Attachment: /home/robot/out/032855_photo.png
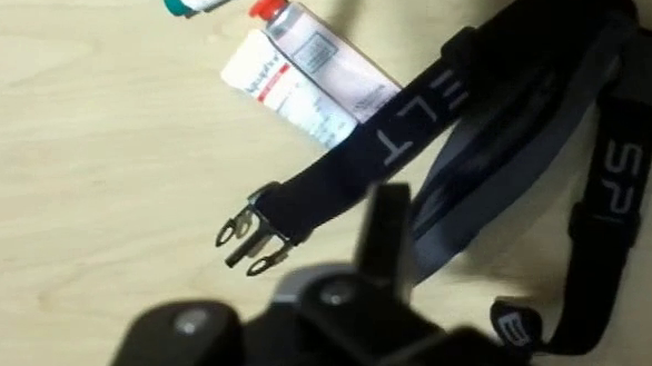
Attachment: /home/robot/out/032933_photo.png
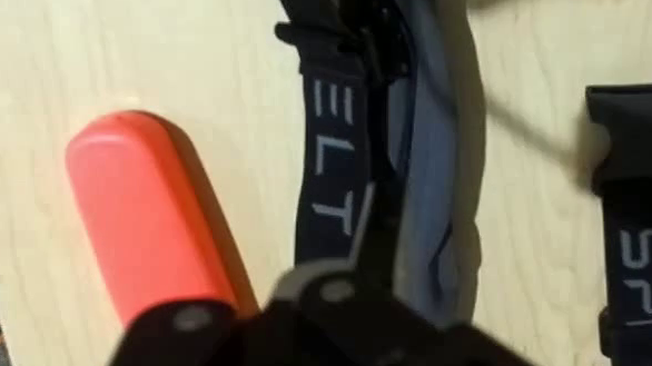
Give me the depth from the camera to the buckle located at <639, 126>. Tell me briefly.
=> Roughly 25.7 centimeters.
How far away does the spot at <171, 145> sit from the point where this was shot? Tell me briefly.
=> Roughly 29.3 centimeters.
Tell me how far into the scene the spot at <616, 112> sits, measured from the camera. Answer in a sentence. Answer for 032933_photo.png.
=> That's 25.8 centimeters.
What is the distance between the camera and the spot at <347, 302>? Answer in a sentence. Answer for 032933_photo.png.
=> I'd estimate 11.5 centimeters.
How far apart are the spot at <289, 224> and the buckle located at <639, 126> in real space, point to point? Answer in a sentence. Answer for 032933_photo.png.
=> The distance is about 13.0 centimeters.
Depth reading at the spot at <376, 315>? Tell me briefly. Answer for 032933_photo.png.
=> Around 11.2 centimeters.
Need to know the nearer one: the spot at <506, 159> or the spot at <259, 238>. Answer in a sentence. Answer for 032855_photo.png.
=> The closer one is the spot at <506, 159>.
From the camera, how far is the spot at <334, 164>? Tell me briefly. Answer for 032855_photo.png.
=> About 38.3 centimeters from the camera.
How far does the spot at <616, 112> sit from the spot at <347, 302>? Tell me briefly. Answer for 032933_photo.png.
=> Around 17.4 centimeters, point to point.
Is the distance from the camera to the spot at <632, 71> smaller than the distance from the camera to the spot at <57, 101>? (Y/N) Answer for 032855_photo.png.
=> Y
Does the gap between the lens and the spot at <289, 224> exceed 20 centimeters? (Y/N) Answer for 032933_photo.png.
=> Y
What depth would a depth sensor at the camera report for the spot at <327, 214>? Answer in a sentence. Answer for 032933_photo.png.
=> It's roughly 27.8 centimeters from the lens.
